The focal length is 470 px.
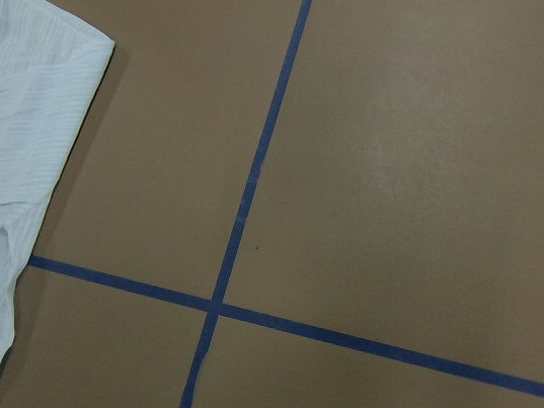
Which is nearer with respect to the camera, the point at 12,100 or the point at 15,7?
the point at 12,100

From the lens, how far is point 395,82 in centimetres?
44.1

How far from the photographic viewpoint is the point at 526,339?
1.174ft

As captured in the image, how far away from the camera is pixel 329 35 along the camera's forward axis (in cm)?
46.6

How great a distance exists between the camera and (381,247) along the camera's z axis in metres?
0.39

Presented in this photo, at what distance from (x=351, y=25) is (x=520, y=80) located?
0.17 metres

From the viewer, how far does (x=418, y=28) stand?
457 mm

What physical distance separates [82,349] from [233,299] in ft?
0.43

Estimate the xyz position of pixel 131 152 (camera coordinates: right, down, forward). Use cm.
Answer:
(-13.3, -4.9, 44.7)

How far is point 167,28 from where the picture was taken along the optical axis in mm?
489

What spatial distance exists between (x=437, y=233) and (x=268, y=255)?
143mm

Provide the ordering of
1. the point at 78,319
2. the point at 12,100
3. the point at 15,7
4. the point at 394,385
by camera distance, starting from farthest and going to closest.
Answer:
the point at 15,7 → the point at 12,100 → the point at 78,319 → the point at 394,385

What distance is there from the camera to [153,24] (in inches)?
19.39

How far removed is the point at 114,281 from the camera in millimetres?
407

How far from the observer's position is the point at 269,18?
0.48 meters

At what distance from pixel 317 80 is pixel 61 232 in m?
0.28

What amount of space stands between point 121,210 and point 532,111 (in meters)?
0.38

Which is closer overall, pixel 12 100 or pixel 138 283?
pixel 138 283

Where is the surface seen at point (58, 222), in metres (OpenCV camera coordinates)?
(-0.195, 0.017, 0.432)

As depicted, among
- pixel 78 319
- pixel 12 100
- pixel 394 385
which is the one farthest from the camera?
pixel 12 100

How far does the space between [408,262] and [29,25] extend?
46.2 centimetres

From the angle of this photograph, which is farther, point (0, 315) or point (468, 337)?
point (0, 315)

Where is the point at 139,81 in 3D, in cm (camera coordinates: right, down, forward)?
(-13.3, -12.3, 47.2)
